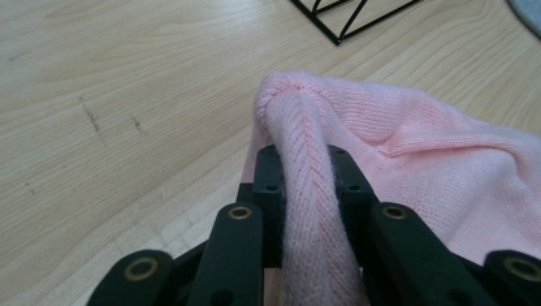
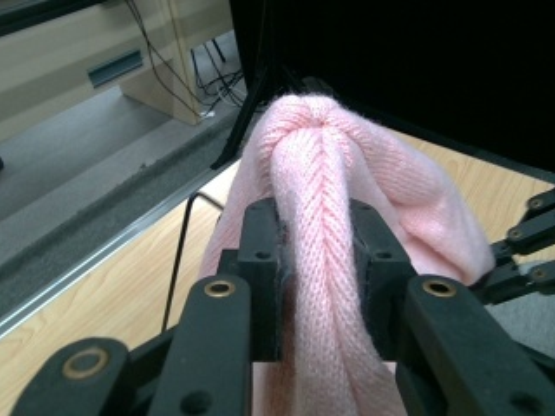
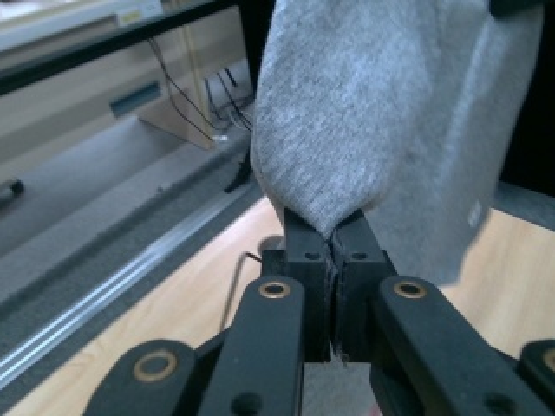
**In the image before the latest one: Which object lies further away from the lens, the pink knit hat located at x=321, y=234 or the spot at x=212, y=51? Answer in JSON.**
{"value": "spot at x=212, y=51"}

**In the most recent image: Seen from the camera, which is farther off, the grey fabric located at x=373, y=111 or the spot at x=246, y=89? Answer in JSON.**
{"value": "spot at x=246, y=89"}

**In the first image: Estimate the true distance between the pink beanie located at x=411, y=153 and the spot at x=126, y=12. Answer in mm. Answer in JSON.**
{"value_mm": 220}

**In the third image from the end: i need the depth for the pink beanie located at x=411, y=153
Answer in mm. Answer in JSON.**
{"value_mm": 150}

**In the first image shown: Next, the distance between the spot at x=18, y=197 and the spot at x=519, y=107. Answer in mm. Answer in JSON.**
{"value_mm": 321}

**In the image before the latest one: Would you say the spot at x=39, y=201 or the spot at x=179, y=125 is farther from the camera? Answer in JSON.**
{"value": "spot at x=179, y=125"}

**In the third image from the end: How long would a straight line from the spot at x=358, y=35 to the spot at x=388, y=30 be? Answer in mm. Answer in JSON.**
{"value_mm": 27}

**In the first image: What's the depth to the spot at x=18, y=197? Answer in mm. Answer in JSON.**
{"value_mm": 150}

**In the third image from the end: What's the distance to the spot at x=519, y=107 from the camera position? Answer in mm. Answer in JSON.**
{"value_mm": 200}

